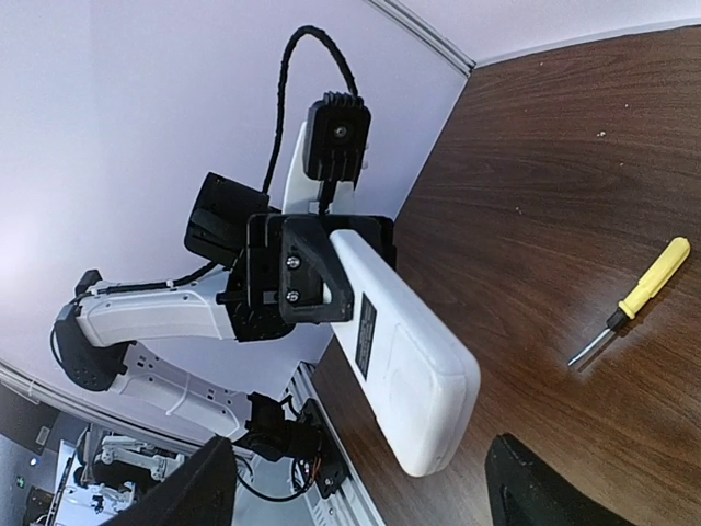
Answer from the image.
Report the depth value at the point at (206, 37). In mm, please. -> 531 mm.
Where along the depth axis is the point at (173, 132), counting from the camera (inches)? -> 21.9 in.
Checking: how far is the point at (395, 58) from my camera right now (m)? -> 0.667 m.
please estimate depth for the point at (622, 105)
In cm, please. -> 32.7 cm.
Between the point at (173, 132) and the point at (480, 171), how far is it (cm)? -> 50.3 cm.
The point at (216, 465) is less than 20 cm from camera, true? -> Yes.
